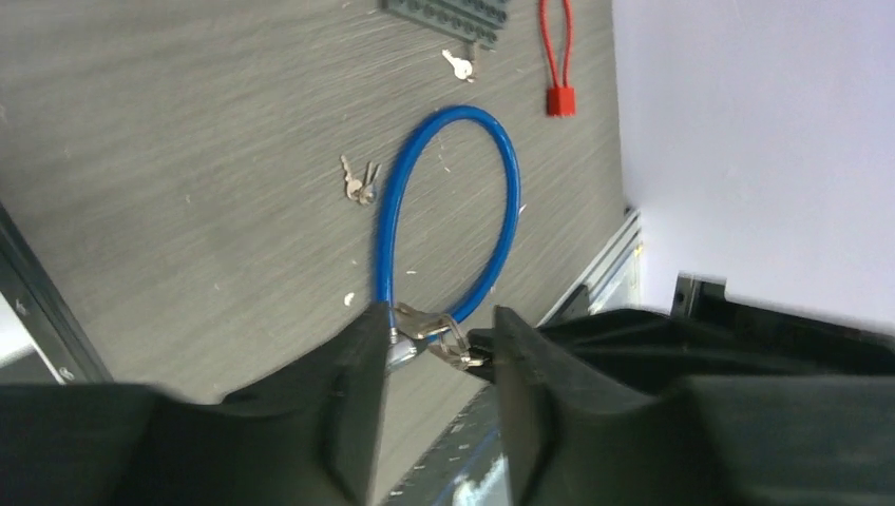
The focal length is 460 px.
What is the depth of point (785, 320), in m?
0.141
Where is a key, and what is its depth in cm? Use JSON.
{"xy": [461, 63], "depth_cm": 39.0}
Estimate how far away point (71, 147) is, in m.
0.208
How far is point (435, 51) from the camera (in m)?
0.370
